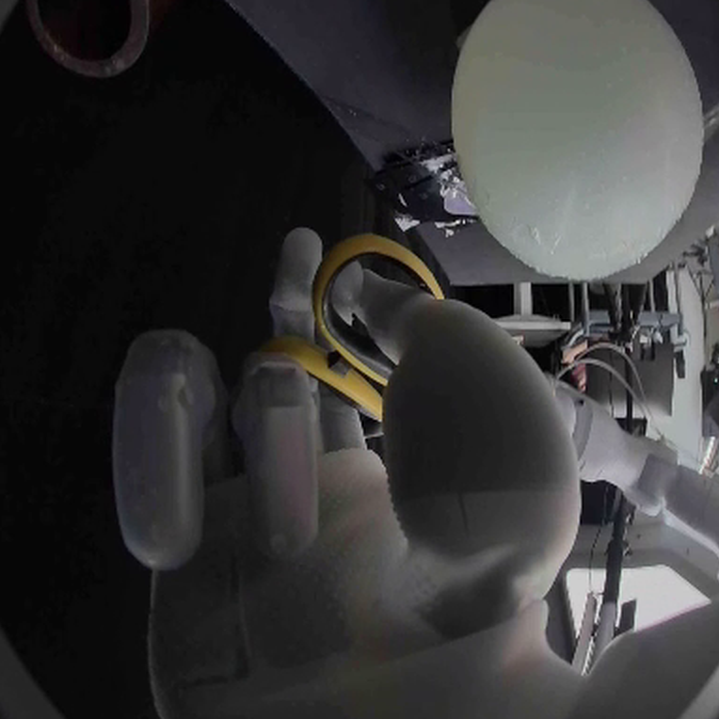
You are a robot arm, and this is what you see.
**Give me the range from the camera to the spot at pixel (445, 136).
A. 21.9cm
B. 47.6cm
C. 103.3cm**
A.

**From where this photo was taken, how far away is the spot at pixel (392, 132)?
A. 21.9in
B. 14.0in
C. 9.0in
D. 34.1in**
C.

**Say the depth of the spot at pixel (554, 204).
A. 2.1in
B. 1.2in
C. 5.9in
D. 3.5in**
D.

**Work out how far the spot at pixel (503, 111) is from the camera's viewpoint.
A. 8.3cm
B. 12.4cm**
A.

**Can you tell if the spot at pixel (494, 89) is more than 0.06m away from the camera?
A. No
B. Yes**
B.

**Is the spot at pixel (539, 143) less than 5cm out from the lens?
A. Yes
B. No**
B.

